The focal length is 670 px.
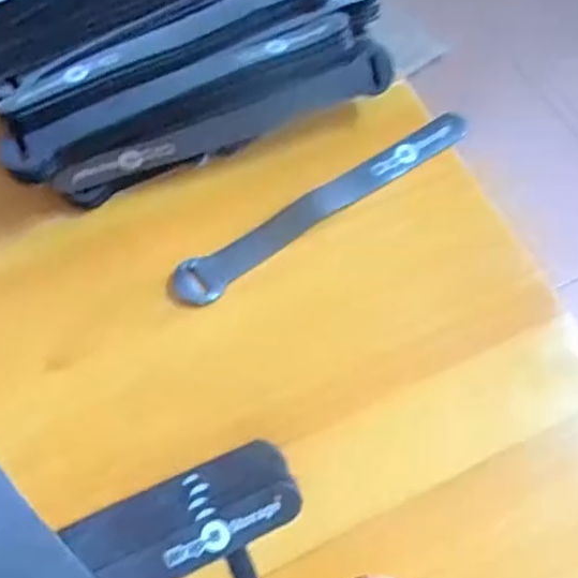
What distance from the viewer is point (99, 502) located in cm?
32.9

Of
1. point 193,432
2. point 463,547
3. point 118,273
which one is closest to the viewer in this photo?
point 463,547

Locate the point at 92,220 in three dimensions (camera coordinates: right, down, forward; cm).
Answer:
(-11.5, -4.0, 39.4)

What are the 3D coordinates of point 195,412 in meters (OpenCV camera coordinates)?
(-0.048, 0.064, 0.349)

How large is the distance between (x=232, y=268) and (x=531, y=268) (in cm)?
16.2

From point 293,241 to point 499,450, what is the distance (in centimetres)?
15.4

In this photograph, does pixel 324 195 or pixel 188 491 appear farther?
pixel 324 195

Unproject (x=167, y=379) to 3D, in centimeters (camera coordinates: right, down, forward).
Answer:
(-6.4, 4.7, 35.5)

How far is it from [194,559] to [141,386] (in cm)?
9.0

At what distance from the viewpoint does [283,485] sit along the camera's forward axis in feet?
1.061

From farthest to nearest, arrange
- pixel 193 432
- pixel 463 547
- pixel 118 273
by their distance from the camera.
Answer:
pixel 118 273 → pixel 193 432 → pixel 463 547

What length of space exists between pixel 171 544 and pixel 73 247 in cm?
17.5

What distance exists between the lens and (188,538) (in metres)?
0.314

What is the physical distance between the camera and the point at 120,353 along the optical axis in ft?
1.179

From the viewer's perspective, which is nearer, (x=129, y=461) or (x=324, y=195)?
(x=129, y=461)

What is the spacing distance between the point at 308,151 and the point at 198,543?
0.764 ft

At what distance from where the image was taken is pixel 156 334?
36.3 cm

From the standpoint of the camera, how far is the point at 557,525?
322mm

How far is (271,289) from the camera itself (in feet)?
1.205

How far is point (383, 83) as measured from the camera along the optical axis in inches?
15.41

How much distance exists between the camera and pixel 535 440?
0.333 meters

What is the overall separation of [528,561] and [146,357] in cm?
21.2

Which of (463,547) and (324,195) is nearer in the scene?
(463,547)
